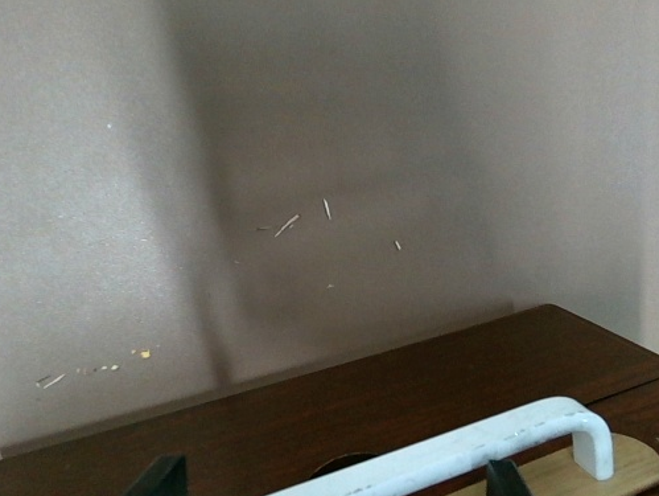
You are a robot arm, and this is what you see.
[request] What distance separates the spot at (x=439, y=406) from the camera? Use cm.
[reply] 23 cm.
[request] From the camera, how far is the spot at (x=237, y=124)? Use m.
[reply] 0.27 m.
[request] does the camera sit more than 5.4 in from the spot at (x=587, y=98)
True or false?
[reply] True.
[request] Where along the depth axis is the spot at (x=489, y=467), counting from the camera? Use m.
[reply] 0.13 m.
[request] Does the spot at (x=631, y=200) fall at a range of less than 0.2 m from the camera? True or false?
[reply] False.
